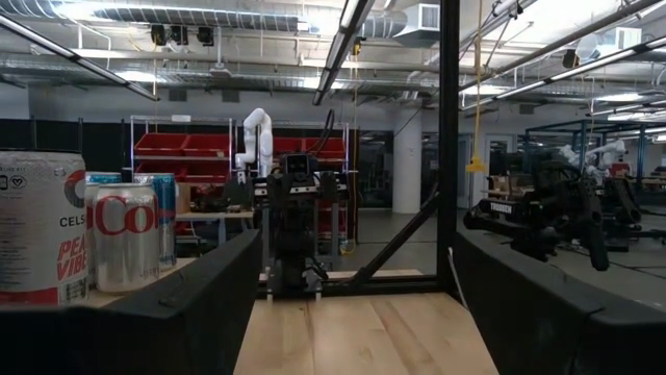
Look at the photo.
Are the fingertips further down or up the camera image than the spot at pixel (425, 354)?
up
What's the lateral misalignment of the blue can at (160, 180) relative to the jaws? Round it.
10 inches to the left
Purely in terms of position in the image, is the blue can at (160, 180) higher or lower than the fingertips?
higher
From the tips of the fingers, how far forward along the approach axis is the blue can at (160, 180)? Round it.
13 inches
